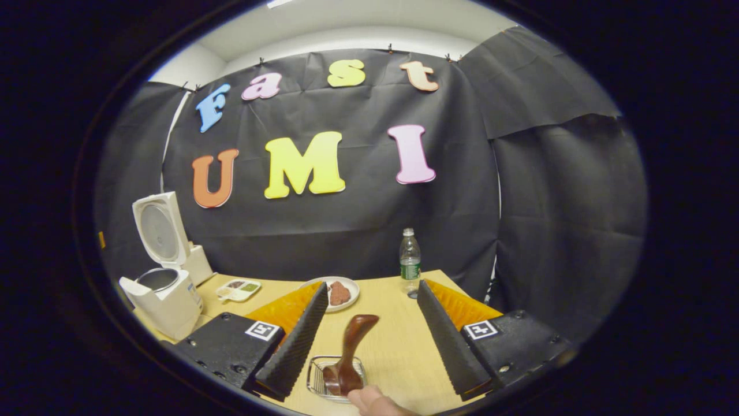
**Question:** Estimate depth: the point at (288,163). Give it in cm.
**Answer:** About 74.3 centimetres.

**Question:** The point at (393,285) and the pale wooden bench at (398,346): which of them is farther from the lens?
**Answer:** The point at (393,285).

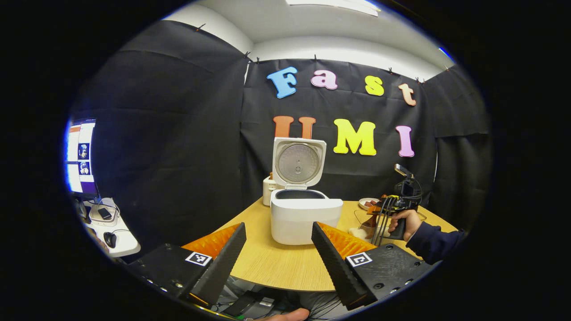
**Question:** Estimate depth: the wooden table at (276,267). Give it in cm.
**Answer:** About 27.9 centimetres.

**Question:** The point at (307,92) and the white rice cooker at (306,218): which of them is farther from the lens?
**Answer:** The point at (307,92).

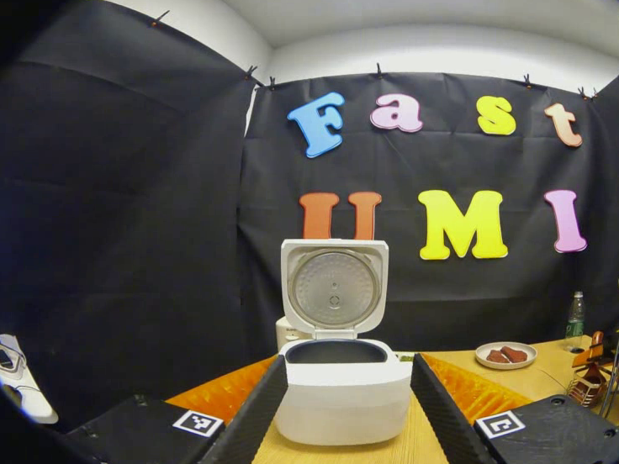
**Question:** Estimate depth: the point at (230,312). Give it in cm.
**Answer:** About 95.4 centimetres.

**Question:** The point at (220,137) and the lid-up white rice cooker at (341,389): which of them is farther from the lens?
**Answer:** The point at (220,137).

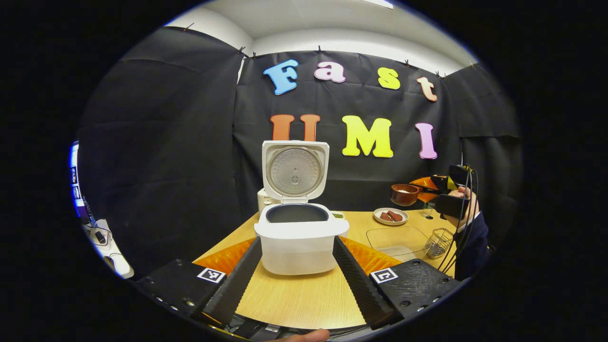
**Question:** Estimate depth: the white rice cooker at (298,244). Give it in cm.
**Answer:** About 27.9 centimetres.

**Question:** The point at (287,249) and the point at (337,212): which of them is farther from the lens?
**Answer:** The point at (337,212).

